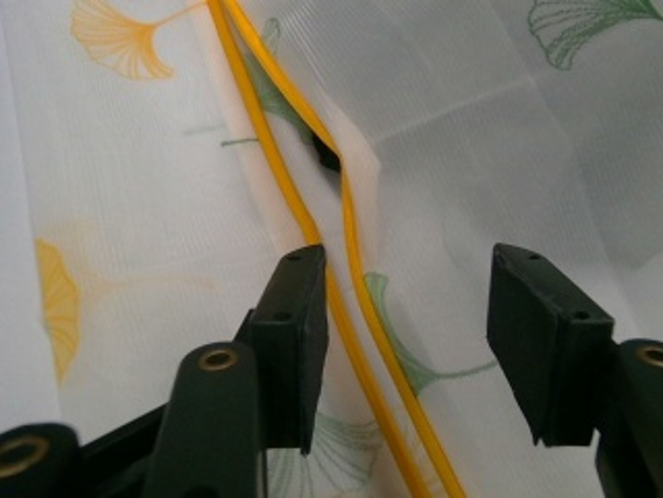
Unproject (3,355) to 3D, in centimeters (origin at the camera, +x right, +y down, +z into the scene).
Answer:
(-9.4, 3.1, 13.6)

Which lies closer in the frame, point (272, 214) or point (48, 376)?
point (48, 376)

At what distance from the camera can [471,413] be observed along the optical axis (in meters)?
0.148

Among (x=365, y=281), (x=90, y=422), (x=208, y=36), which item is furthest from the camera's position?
(x=208, y=36)

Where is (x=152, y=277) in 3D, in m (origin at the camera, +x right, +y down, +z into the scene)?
(-0.059, 0.009, 0.153)

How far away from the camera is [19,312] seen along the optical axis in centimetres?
14.2

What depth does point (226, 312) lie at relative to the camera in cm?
15.2

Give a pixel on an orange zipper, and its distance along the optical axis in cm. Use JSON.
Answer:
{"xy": [340, 306], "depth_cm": 16.1}

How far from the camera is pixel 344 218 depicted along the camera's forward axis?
175 mm

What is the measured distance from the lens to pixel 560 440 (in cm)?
7.4

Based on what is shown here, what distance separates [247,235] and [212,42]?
0.097 m

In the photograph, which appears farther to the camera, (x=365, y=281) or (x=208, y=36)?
(x=208, y=36)

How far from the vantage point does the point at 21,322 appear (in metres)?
0.141

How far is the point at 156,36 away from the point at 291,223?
105mm

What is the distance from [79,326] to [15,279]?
0.084 ft

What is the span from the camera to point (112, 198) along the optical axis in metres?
0.163

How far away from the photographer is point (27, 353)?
13.7cm
